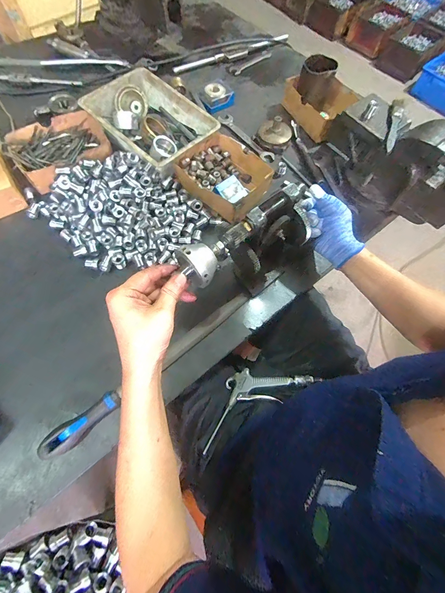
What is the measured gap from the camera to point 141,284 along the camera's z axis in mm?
293

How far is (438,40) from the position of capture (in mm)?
1884

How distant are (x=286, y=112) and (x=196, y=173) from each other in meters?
0.33

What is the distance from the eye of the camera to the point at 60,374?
0.42m

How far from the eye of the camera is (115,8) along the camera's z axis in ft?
2.44

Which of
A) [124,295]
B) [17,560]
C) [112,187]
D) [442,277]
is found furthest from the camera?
[442,277]

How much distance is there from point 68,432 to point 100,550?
16.4 cm

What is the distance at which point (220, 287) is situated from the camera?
1.657ft

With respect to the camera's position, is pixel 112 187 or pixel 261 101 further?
pixel 261 101

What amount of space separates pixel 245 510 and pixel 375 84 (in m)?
2.79

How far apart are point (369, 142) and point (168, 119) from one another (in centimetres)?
42.3

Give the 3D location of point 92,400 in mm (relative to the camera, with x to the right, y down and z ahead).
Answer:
(-187, 149, 402)

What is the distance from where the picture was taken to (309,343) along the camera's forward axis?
0.55 m

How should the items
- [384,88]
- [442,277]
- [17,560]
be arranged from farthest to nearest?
[384,88]
[442,277]
[17,560]

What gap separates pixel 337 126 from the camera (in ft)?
1.89

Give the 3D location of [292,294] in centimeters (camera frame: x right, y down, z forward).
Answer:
(12.6, -0.4, 50.4)

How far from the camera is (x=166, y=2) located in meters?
0.67

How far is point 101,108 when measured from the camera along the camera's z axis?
23.26 inches

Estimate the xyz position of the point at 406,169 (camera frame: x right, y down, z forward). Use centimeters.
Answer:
(34.2, -23.6, 52.0)

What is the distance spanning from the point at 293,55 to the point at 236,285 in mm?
767

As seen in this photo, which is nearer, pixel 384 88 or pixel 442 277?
pixel 442 277

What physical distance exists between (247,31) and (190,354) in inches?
40.62

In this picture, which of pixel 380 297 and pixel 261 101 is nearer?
pixel 380 297
